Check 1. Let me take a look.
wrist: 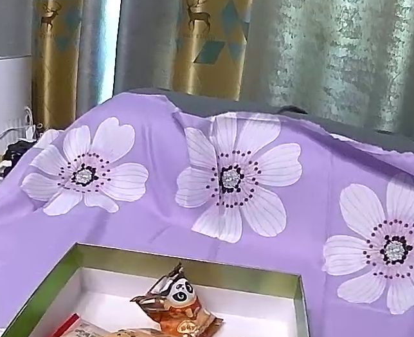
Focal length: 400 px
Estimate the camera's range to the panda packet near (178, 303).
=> 37.9 cm
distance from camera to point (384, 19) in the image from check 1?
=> 92.0 cm
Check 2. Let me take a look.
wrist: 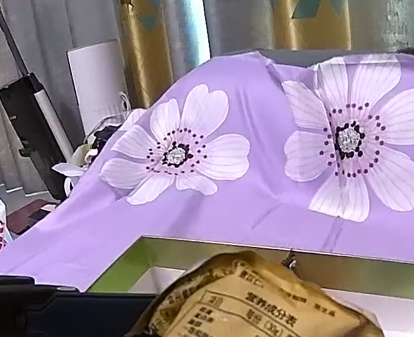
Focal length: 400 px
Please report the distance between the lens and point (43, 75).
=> 155.3 cm
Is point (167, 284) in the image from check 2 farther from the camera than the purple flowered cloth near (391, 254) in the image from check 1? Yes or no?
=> no
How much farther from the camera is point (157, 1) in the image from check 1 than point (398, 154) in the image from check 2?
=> 64.9 cm
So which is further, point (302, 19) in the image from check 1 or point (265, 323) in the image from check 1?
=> point (302, 19) in the image from check 1
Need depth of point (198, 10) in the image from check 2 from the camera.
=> 105.1 cm
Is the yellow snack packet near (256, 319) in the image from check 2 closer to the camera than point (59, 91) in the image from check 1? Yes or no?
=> yes
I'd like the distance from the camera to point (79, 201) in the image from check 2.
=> 58.1 cm
